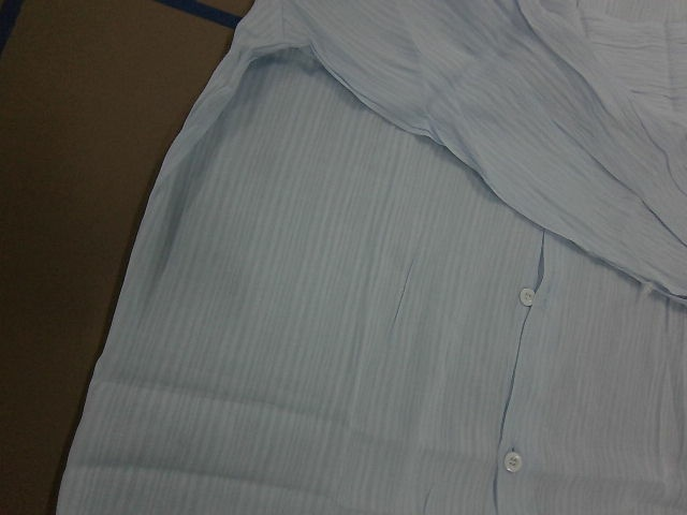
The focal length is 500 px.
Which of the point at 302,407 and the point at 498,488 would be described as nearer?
the point at 302,407

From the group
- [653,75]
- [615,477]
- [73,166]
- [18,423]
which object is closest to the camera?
[18,423]

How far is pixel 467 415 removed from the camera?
1.054 feet

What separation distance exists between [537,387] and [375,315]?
124 mm

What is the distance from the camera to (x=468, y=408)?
1.057 feet

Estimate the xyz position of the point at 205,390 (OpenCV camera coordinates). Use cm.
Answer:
(-7.8, 7.3, 28.3)

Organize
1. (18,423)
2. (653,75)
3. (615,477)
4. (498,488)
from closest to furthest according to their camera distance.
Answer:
(18,423)
(498,488)
(615,477)
(653,75)

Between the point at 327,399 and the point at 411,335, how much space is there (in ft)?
0.22

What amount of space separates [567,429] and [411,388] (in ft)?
0.38

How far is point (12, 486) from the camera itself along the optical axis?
253mm

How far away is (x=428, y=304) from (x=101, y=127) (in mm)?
227

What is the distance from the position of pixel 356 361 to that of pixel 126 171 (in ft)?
0.58

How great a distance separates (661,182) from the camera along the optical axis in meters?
0.39

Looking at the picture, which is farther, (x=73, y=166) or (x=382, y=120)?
(x=382, y=120)

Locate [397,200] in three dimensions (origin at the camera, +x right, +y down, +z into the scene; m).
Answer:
(0.036, -0.040, 0.332)

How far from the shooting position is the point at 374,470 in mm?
300

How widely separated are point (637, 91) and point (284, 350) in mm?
349

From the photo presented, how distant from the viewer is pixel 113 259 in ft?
0.93

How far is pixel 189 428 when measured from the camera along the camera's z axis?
277 millimetres

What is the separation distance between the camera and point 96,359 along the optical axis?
0.27 meters

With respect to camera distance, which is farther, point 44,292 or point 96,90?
point 96,90

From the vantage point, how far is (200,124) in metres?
0.30

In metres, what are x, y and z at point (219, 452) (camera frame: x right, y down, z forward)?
(-0.070, 0.107, 0.280)
